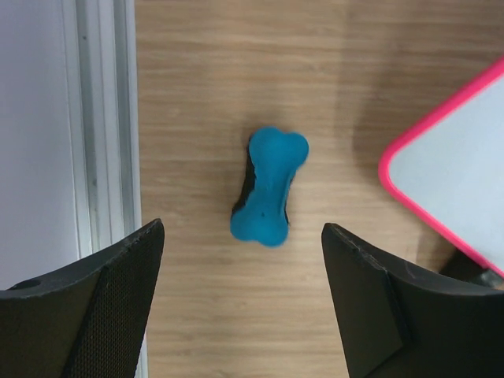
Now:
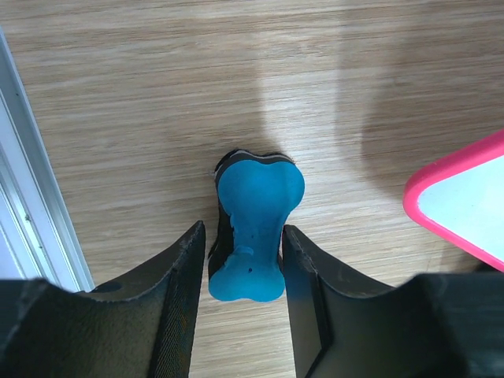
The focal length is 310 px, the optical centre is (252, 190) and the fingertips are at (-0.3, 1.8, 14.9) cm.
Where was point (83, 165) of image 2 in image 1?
[158, 126]
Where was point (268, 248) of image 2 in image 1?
[279, 197]
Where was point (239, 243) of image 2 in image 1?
[257, 189]
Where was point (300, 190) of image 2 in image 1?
[305, 153]
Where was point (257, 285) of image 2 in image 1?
[267, 229]
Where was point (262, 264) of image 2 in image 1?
[272, 211]
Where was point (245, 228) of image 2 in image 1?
[264, 178]
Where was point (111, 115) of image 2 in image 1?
[185, 94]
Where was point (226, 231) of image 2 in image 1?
[251, 177]
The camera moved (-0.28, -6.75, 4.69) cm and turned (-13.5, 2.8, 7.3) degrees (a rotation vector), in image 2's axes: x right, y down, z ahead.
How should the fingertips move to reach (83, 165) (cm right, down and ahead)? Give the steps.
Match in image 1: (158, 126)
Lens distortion: small
With the camera's turn undone = (158, 126) rotated by (13.5, -2.8, -7.3) degrees = (120, 58)
Disparity in y = 58 − 165 = -107 px
Pixels from centre = 58 − 190 = -132 px
Depth = (focal length × move down − pixels from centre × move ahead) / disparity = (310 × (-6.75) − (-132) × 4.69) / (-107) = (-2092.5 − (-619.08)) / (-107) = -1473.42 / (-107) = 13.8 cm
Right of the camera = (x − centre x) × depth / focal length = (83 − 252) × 13.8 / 310 = -7.5 cm
Down from the camera = (y − centre y) × depth / focal length = (165 − 190) × 13.8 / 310 = -1.1 cm
Offset = (right, down, depth) − fingertips = (-7.5, -1.1, 13.8) − (-0.3, 1.8, 14.9) = (-7.2, -2.9, -1.1) cm
Between the fingers? no
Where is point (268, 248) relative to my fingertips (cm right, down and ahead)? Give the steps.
Match in image 1: (279, 197)
Lens distortion: small
With the camera's turn undone = (279, 197) rotated by (13.5, -2.8, -7.3) degrees = (260, 121)
Disparity in y = 121 − 248 = -127 px
Pixels from centre = 121 − 190 = -69 px
Depth = (focal length × move down − pixels from centre × move ahead) / disparity = (310 × (-6.75) − (-69) × 4.69) / (-127) = (-2092.5 − (-323.61)) / (-127) = -1768.89 / (-127) = 13.9 cm
Right of the camera = (x − centre x) × depth / focal length = (268 − 252) × 13.9 / 310 = 0.7 cm
Down from the camera = (y − centre y) × depth / focal length = (248 − 190) × 13.9 / 310 = 2.6 cm
Offset = (right, down, depth) − fingertips = (0.7, 2.6, 13.9) − (-0.3, 1.8, 14.9) = (1.0, 0.8, -1.0) cm
Between the fingers? yes
